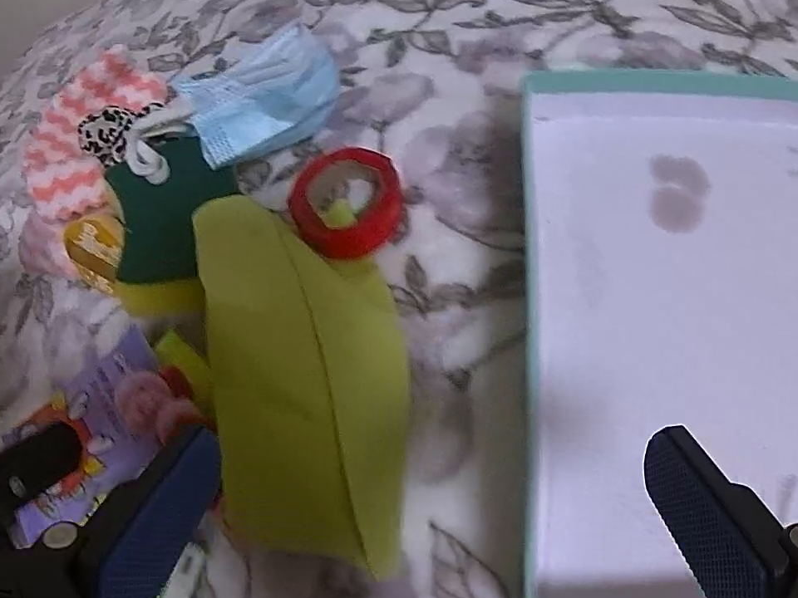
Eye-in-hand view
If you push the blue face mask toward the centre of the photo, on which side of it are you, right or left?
Left.
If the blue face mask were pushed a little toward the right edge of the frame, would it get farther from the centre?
No.
